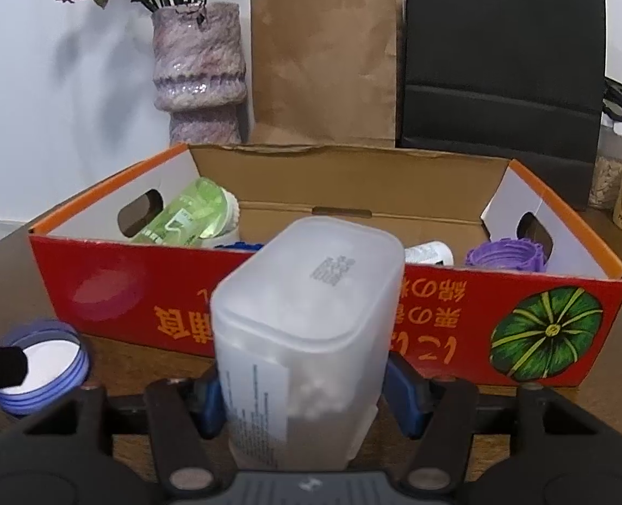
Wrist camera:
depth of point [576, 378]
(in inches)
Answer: 6.9 in
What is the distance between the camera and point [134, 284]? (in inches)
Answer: 7.6 in
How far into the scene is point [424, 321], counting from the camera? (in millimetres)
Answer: 173 mm
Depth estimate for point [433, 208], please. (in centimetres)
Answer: 37.8 cm
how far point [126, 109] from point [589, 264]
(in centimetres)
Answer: 71.9 cm
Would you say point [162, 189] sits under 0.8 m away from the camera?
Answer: yes
